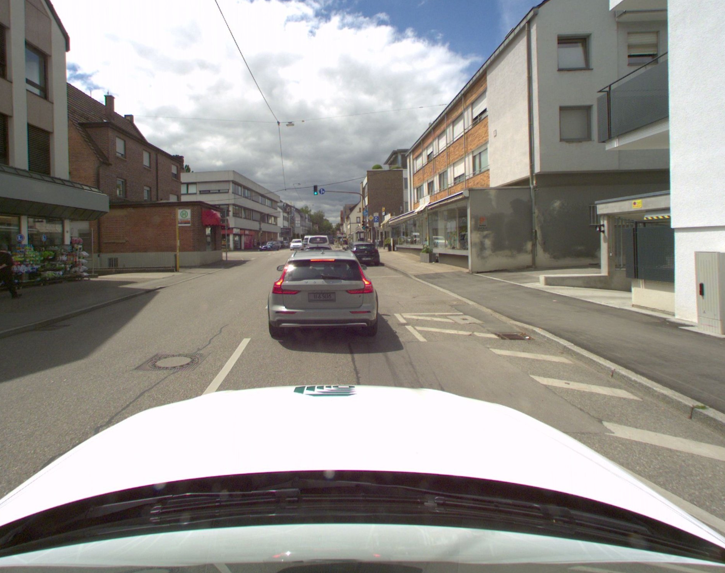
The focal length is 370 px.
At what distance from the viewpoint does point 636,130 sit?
7.92 meters

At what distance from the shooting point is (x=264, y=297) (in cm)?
1096

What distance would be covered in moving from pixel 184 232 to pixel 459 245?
55.5 feet

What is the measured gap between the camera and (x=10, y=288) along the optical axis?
967cm

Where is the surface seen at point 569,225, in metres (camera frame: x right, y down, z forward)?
(8.22, -2.51, 15.96)

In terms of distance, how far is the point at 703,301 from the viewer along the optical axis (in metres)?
6.51

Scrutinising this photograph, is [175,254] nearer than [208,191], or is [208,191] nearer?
[175,254]

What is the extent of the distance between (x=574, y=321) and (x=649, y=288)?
2070 mm

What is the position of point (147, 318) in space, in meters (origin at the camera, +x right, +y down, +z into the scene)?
(-4.97, 0.74, 8.22)

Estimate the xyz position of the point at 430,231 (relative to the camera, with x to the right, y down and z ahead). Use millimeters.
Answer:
(4035, -3416, 23399)

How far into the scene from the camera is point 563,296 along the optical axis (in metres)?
9.96

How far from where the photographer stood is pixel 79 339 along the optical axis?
631cm

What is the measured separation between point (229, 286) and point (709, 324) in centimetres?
1273

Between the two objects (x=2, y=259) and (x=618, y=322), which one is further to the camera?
(x=2, y=259)

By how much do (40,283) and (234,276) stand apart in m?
7.59

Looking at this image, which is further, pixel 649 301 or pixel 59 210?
pixel 59 210

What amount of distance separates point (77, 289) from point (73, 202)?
365 cm

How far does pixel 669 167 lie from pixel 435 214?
16506 mm

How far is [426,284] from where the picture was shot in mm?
13604

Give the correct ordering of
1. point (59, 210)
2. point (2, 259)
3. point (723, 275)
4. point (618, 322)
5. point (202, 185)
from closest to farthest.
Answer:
point (723, 275), point (618, 322), point (2, 259), point (59, 210), point (202, 185)

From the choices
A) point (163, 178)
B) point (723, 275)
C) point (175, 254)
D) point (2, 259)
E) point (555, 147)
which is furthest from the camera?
point (163, 178)

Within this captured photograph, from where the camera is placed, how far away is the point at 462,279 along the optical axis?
14.3m

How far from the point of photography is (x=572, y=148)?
15.1m
